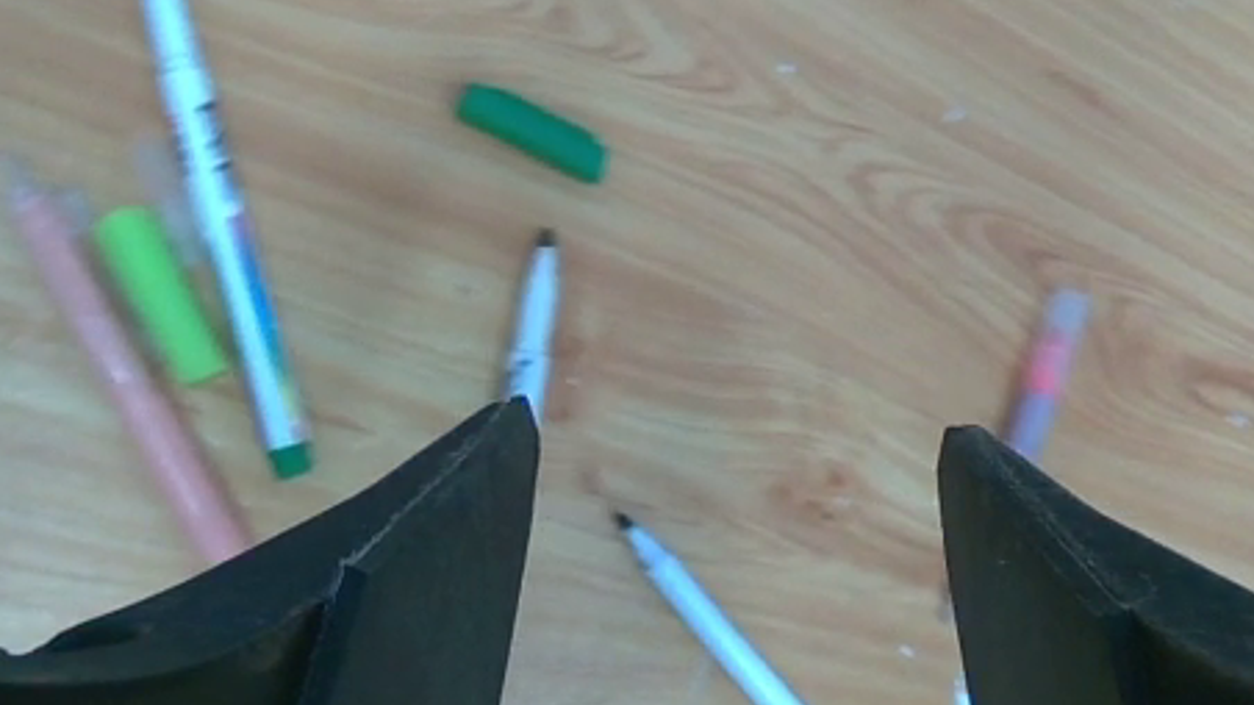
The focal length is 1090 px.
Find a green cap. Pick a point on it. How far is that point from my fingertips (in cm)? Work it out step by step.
Where the fingertips would meet: pixel (732, 439), depth ≈ 14.9 cm
Green cap: pixel (131, 245), depth ≈ 24.3 cm
Ahead = object depth − fingertip depth = 24.3 − 14.9 = 9.4 cm
Right of the fingertips ≈ -13.6 cm
Down from the fingertips ≈ -3.2 cm
Distance = √(ahead² + right² + down²) = √(9.4² + (-13.6)² + (-3.2)²) = 16.8 cm
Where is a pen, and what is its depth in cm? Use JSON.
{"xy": [675, 584], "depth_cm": 29.5}
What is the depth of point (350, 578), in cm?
8.8
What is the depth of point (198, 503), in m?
0.245
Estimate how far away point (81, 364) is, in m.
0.245
